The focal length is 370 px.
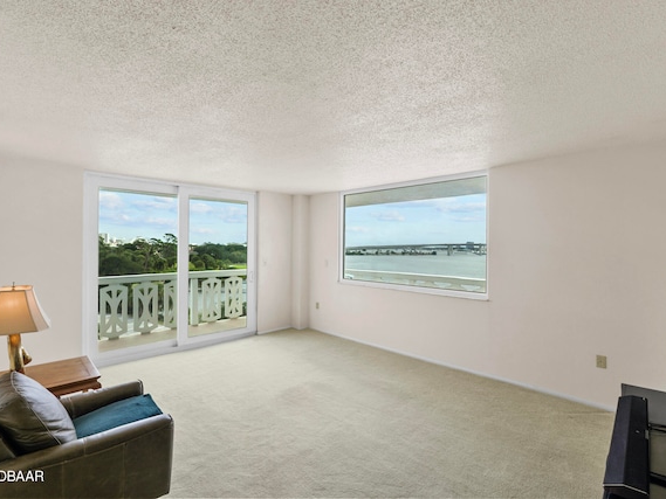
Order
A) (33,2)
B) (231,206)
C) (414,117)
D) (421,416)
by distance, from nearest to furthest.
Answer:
(33,2) → (414,117) → (421,416) → (231,206)

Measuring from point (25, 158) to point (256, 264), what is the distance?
302 centimetres

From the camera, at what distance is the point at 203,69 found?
67.2 inches

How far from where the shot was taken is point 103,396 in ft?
7.19

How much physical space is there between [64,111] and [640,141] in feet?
13.5

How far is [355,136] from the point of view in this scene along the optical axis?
2763mm

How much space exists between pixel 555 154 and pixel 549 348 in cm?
179

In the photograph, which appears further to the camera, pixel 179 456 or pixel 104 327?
pixel 104 327

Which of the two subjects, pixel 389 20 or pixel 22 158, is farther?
pixel 22 158

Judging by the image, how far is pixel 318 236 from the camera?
595 centimetres

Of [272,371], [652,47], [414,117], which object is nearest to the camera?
[652,47]

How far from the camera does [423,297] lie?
4563 mm

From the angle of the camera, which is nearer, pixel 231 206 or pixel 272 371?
pixel 272 371

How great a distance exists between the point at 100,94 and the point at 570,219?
12.2 feet

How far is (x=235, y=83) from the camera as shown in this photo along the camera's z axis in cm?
186

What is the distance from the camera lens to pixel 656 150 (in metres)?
2.96

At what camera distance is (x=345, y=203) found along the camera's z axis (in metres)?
5.63

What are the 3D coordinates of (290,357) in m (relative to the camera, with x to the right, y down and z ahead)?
(-0.52, 1.32, 4.56)

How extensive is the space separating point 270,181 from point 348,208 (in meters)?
1.36

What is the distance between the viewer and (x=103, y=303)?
169 inches

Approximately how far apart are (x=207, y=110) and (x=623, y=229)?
3.33 m

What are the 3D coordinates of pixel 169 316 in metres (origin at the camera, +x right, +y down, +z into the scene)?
(-2.15, 0.87, 4.83)

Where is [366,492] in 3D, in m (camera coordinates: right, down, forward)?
(0.19, 1.37, 2.10)
